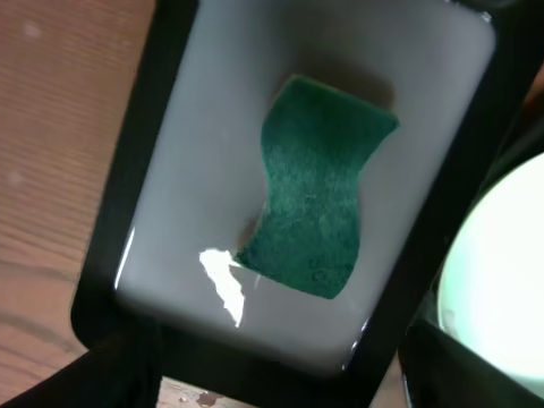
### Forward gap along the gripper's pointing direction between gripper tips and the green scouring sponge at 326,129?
~12.4 cm.

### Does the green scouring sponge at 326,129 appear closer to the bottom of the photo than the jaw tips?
No.

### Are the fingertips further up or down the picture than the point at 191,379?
Up.

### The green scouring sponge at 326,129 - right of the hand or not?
Yes.

